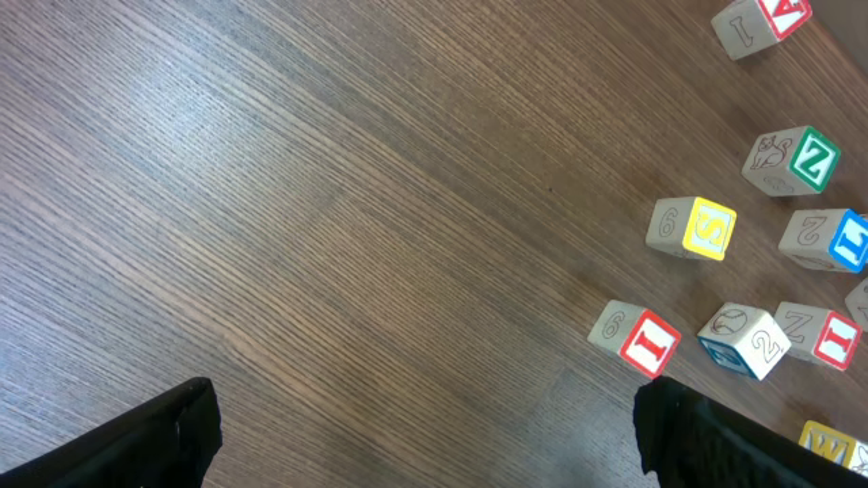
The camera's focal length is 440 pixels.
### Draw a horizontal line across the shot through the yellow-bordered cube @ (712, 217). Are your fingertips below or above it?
Below

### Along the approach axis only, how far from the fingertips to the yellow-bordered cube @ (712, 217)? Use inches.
6.1 inches

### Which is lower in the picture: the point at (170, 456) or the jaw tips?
The point at (170, 456)

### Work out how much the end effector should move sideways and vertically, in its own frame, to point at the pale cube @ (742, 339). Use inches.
Right by 7.0 inches, down by 3.5 inches

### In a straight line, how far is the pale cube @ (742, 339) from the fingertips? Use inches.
9.4 inches

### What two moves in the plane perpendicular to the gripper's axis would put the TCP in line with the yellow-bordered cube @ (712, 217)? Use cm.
Right by 15.4 centimeters, down by 2.1 centimeters

